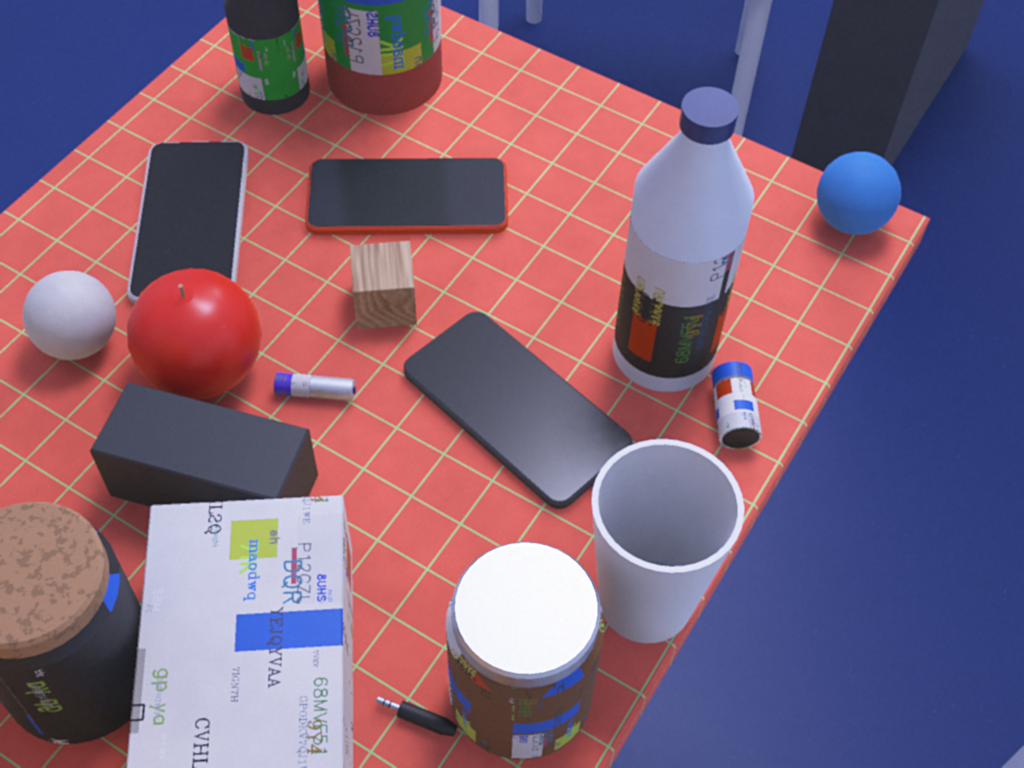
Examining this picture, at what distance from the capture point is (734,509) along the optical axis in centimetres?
68.2

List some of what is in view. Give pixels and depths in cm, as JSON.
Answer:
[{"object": "battery", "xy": [736, 405], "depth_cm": 81.7}]

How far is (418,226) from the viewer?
3.015ft

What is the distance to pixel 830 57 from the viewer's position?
1981mm

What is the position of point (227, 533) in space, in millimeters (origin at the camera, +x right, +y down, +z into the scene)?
(-154, 81, 716)

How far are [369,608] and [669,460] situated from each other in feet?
0.645

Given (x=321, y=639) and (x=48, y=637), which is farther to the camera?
(x=321, y=639)

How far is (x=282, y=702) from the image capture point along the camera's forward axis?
662 mm

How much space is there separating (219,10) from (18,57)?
35.8 cm

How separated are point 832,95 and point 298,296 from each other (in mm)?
1359

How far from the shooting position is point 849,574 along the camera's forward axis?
1770mm

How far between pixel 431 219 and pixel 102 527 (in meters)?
0.305

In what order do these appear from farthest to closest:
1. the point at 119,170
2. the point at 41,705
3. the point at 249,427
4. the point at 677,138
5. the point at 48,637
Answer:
the point at 119,170
the point at 249,427
the point at 677,138
the point at 41,705
the point at 48,637

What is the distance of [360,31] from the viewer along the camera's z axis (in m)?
0.927

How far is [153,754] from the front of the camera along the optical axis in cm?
64.6

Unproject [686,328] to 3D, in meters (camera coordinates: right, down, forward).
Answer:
(0.105, -0.033, 0.798)

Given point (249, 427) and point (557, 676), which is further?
point (249, 427)

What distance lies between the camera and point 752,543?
5.884ft
